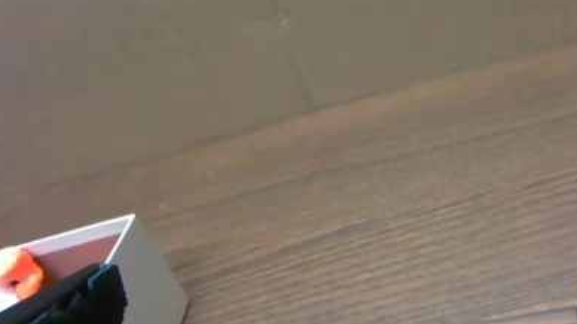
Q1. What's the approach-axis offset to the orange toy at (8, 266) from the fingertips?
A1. 19.0cm

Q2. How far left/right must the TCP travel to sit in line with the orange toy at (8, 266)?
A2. 24.0cm left

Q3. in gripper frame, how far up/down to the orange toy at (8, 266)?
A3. 16.7cm down

